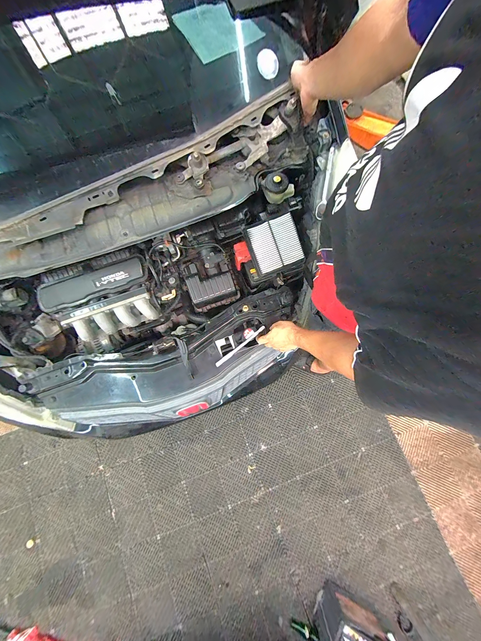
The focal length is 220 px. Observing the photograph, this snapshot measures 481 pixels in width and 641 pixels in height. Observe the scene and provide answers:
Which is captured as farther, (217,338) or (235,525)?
(235,525)

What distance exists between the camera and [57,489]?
4.214 ft

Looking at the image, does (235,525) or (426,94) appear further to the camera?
(235,525)

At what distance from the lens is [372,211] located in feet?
0.762

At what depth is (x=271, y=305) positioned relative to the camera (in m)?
0.743

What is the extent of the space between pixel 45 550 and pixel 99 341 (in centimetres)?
136.4

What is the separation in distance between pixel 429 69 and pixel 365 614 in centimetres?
191.9

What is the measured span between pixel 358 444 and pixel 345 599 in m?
0.730

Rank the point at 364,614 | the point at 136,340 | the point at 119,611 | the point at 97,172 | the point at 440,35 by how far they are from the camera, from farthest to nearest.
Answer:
the point at 119,611, the point at 364,614, the point at 136,340, the point at 97,172, the point at 440,35

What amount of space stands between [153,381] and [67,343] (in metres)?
0.469

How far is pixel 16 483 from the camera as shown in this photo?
1313 mm

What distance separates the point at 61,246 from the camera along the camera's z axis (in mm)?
621

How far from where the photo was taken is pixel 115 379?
732 mm

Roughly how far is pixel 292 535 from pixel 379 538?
490mm

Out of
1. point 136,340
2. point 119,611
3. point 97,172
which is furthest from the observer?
point 119,611

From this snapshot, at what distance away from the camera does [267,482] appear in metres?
1.264

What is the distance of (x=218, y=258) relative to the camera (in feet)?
2.356

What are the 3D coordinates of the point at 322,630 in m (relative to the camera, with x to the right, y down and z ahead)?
(0.396, 1.499, 1.071)

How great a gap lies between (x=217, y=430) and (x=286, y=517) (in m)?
0.601

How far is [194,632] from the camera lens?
116.2 centimetres

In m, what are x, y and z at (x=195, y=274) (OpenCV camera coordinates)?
(-0.149, -0.152, 0.729)

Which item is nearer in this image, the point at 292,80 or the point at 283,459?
the point at 292,80

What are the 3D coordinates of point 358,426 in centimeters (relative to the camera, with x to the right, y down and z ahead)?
(70.2, 63.0, 132.2)
